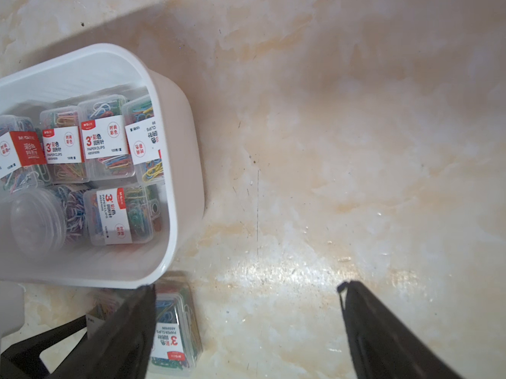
tool tip to the white storage box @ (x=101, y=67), in tool frame
I need it in cm.
Answer: 11.5 centimetres left, 5.9 centimetres up and 14.5 centimetres forward
